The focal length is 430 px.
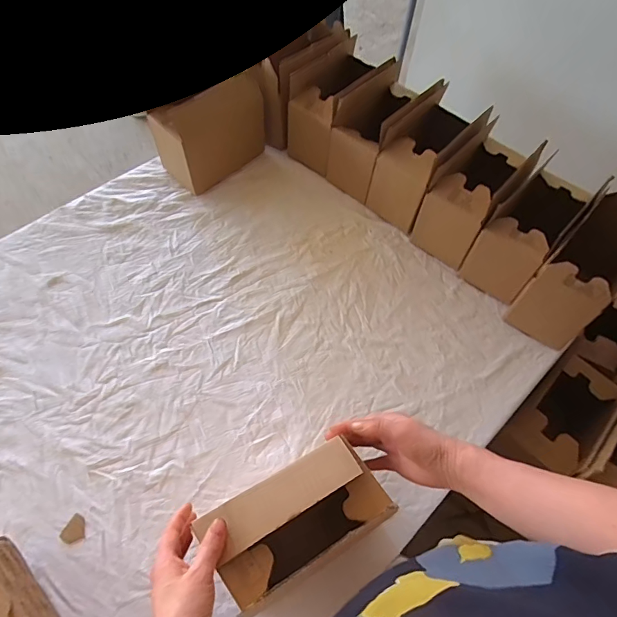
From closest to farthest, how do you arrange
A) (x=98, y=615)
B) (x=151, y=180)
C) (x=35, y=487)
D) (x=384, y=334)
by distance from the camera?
(x=98, y=615) → (x=35, y=487) → (x=384, y=334) → (x=151, y=180)

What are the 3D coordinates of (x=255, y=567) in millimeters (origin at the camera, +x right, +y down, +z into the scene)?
(-55, 270, 449)

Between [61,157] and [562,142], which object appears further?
[61,157]

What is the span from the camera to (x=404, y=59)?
1.23 m

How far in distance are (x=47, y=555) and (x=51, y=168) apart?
1802mm

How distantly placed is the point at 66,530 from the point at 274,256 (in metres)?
0.52

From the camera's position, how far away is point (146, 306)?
2.427 feet

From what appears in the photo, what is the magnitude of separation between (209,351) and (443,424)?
1.273 feet

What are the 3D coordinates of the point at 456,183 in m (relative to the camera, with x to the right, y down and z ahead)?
(0.242, -0.205, 0.706)

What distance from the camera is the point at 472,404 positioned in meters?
0.68

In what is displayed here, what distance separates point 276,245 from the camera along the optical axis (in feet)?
2.70

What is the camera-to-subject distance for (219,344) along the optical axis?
71.3 cm

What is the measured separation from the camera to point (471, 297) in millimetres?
797

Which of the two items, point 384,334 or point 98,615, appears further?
point 384,334

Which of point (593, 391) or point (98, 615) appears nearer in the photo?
point (98, 615)

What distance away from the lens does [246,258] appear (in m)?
0.80

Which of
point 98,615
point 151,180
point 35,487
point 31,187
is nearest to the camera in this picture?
point 98,615

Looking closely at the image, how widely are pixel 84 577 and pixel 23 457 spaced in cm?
18.8

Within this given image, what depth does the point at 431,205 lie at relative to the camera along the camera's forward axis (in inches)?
28.88

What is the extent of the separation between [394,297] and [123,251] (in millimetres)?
504

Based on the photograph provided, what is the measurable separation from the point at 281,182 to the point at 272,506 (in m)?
0.66

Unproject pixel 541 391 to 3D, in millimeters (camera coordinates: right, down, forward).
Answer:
(412, 148, 763)

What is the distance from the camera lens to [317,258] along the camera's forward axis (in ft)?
2.68
